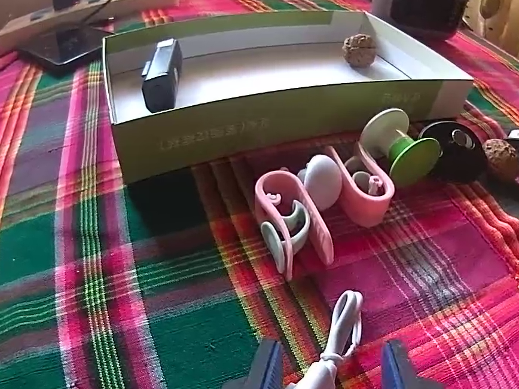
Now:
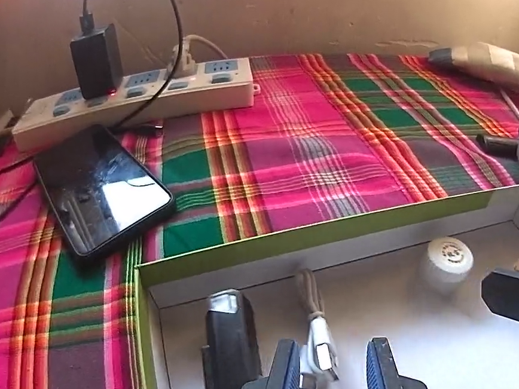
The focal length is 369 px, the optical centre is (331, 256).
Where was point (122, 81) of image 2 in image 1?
out of view
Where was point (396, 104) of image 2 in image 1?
[284, 1]
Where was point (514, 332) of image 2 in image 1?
[348, 78]
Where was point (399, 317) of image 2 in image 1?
[263, 68]
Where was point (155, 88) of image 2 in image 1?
out of view
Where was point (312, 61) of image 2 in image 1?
out of view
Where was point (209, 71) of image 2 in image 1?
out of view
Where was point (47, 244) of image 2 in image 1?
[32, 74]
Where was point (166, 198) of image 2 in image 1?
hidden
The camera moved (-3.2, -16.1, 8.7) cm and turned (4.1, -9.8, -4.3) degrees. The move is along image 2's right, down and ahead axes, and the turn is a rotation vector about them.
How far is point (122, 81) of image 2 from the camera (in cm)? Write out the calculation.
Match in image 1: out of view, so can't triangulate
Depth by eye ≈ 30.1 cm
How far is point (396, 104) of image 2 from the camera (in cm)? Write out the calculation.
Match in image 1: (284, 1)
Lens distortion: too large to triangulate
Depth by eye ≈ 35.0 cm
